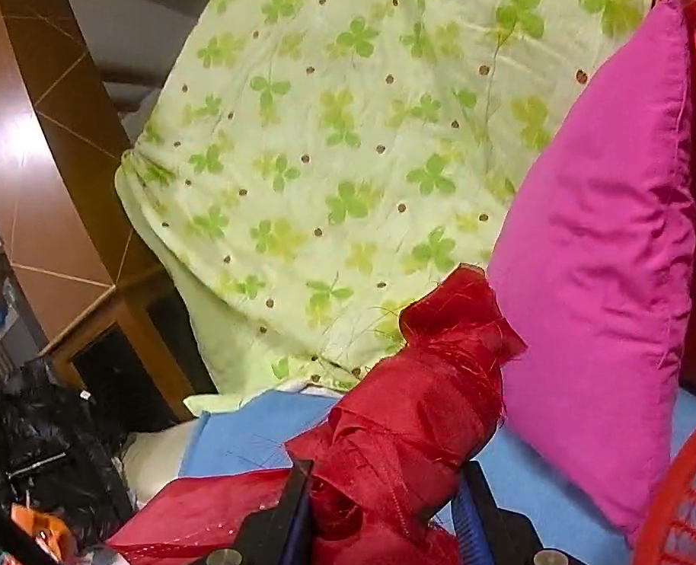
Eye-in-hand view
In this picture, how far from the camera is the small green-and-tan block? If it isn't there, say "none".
none
What is the distance between the camera and the pink pillow? If it isn't there, say "none".
11.2 in
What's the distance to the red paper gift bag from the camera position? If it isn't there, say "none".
none
Report the point-to-point distance between the red fabric wad at (412,467) and point (242,1). If it isn't there, say "none".
50.9 in
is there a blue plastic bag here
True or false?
false
